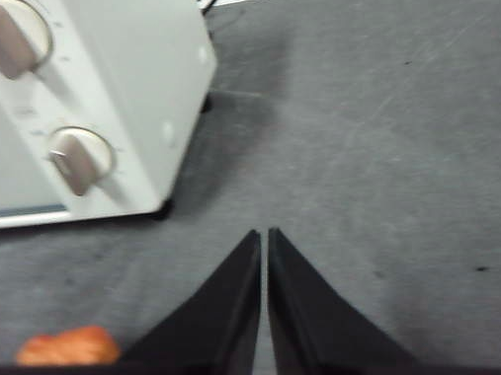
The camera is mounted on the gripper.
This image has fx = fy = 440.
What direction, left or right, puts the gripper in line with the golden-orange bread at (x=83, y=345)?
left
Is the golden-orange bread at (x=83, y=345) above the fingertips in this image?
no
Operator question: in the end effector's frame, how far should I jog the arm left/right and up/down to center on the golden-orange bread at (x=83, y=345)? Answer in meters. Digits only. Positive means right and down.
(-0.084, 0.094)
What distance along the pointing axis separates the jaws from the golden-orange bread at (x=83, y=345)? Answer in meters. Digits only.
0.055
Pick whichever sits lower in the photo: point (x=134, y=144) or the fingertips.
the fingertips
